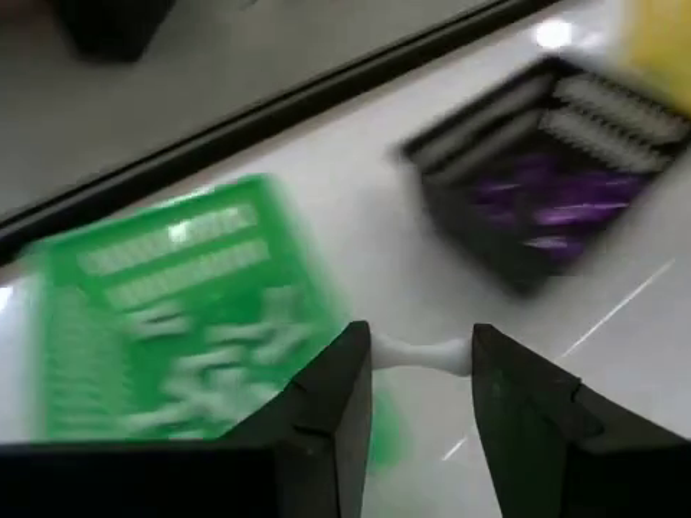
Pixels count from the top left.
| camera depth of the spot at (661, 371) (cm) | 21.9 |
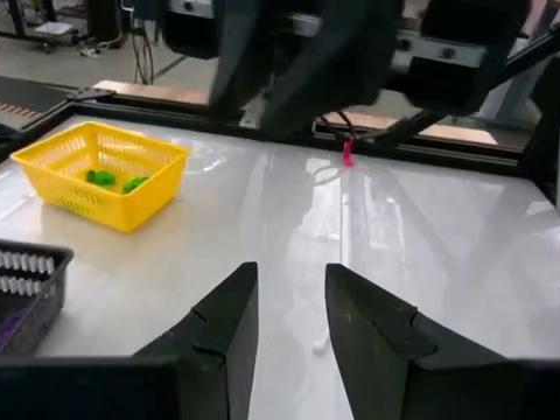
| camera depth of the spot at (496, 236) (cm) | 45.1 |
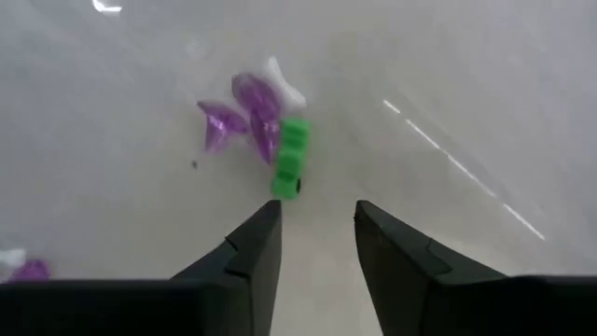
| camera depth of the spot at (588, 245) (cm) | 13.1 |
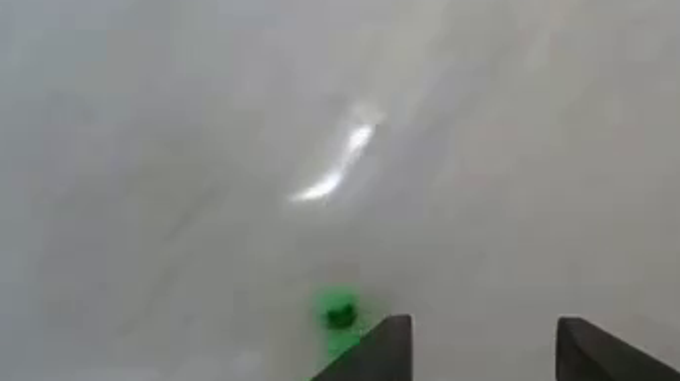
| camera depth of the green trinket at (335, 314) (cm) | 18.4 |
